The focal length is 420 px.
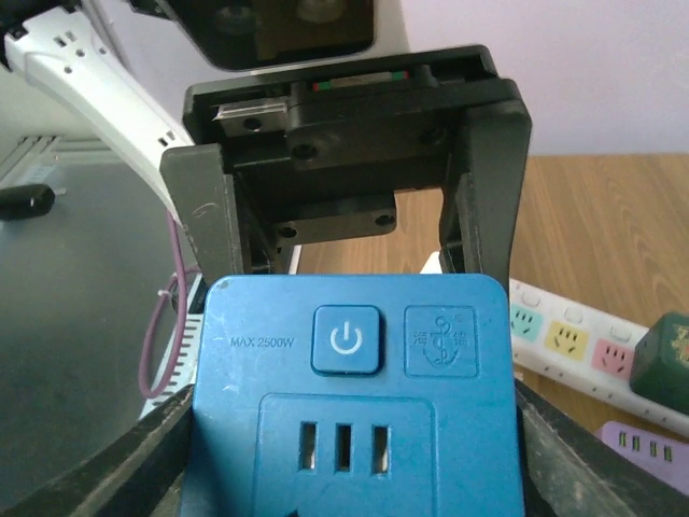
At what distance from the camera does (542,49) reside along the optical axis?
1.811 ft

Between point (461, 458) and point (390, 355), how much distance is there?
0.067 feet

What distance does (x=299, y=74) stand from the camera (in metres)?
0.132

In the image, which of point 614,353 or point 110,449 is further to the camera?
point 614,353

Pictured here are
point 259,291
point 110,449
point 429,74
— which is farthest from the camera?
point 429,74

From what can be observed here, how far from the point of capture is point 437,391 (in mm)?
74

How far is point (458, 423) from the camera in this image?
0.072 meters

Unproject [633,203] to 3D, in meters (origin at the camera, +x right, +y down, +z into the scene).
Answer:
(0.372, -0.074, 0.539)

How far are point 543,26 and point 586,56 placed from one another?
0.254 ft

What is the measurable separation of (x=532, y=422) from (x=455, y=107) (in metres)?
0.087

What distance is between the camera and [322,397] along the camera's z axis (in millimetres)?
76

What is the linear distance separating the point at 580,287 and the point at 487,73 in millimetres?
408

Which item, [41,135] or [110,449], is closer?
[110,449]

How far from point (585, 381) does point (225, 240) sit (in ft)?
1.240

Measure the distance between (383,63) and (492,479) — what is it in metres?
0.117

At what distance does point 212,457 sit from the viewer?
2.99 inches

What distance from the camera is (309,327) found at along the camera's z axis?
8.1 cm

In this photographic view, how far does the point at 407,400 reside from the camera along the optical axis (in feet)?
0.243

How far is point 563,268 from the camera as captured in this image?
48.4 centimetres

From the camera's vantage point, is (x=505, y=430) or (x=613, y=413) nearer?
(x=505, y=430)

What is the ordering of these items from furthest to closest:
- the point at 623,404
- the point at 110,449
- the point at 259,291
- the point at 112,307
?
the point at 112,307
the point at 623,404
the point at 259,291
the point at 110,449

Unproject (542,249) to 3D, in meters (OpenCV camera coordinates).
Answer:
(0.236, -0.013, 0.505)

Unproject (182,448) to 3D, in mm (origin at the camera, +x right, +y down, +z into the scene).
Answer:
(-30, 34, 75)
